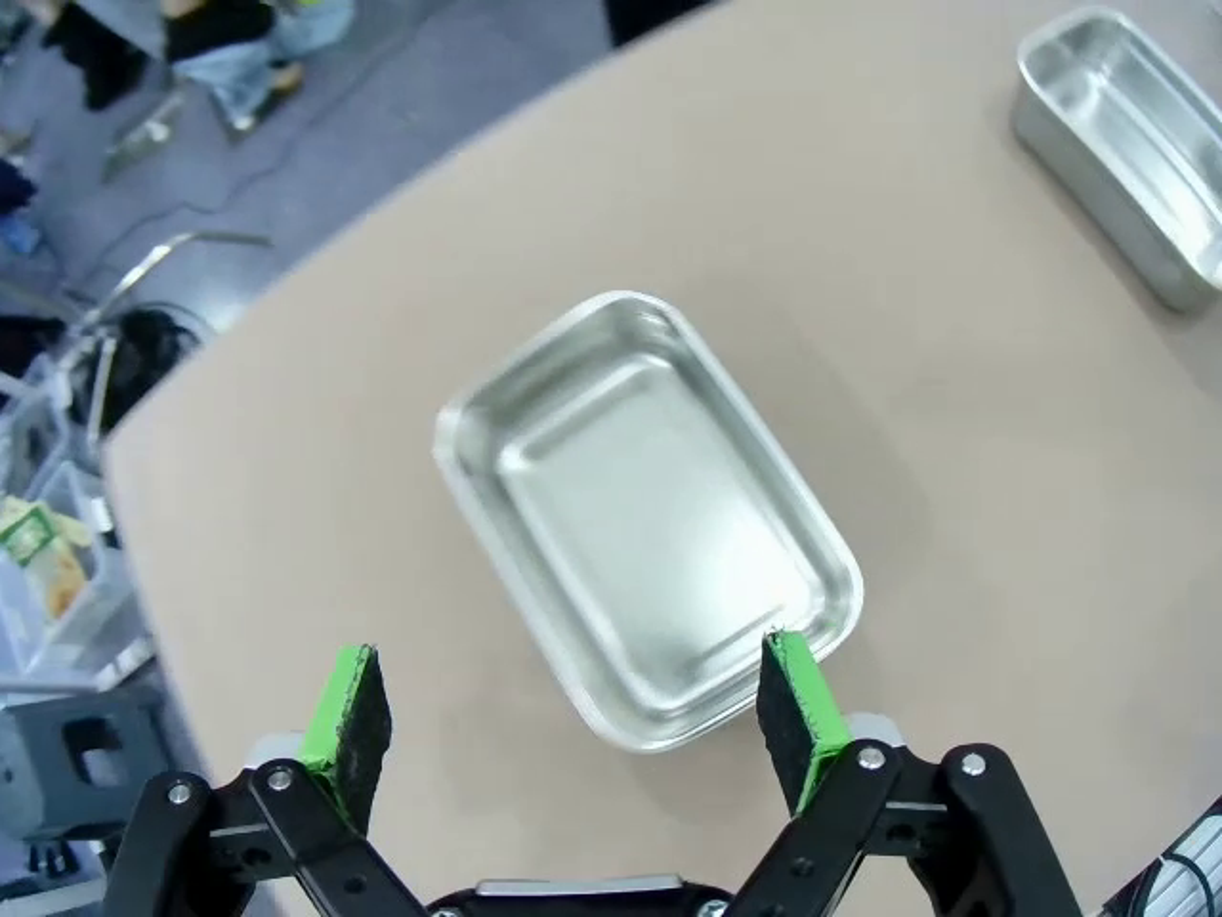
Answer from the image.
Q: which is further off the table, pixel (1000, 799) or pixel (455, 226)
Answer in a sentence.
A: The one that's higher is pixel (1000, 799).
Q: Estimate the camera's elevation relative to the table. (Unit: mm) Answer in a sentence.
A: The lens's height over the table is 345 mm.
